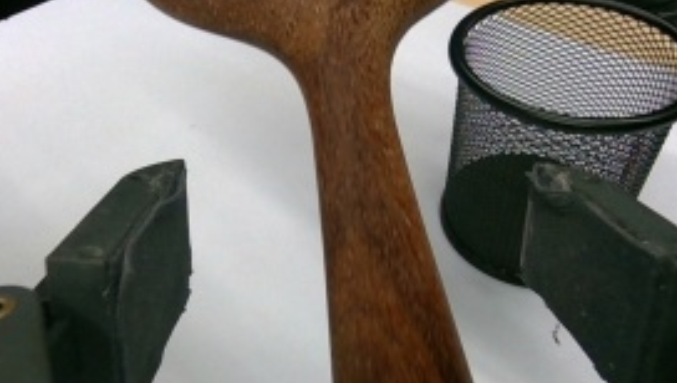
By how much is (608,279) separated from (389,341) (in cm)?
3.9

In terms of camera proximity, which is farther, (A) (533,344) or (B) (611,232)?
(A) (533,344)

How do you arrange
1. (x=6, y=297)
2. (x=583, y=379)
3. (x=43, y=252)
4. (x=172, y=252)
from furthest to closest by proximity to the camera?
1. (x=43, y=252)
2. (x=583, y=379)
3. (x=172, y=252)
4. (x=6, y=297)

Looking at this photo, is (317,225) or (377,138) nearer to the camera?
(377,138)

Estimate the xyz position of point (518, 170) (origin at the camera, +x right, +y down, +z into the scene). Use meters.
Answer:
(0.066, -0.008, 0.201)

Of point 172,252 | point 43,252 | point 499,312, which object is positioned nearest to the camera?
point 172,252

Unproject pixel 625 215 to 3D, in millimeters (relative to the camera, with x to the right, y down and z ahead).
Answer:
(41, 3, 80)

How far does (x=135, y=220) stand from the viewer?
7.4 centimetres

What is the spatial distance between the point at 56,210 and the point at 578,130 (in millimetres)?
262

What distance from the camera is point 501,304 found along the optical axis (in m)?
0.241

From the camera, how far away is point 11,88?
37.5 centimetres

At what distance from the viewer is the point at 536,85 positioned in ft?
0.838

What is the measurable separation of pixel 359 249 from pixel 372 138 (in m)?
0.021

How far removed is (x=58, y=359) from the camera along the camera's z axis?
64mm

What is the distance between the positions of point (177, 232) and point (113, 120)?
0.947 ft

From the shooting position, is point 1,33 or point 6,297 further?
point 1,33

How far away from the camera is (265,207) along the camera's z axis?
286 mm

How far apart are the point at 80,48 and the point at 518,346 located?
1.221ft

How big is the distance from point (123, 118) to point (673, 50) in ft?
0.985

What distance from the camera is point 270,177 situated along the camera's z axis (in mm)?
301

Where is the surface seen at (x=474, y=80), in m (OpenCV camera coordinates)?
(0.047, -0.039, 0.190)

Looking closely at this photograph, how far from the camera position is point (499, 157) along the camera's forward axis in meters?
0.205

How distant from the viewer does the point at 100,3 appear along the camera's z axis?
1.500 feet
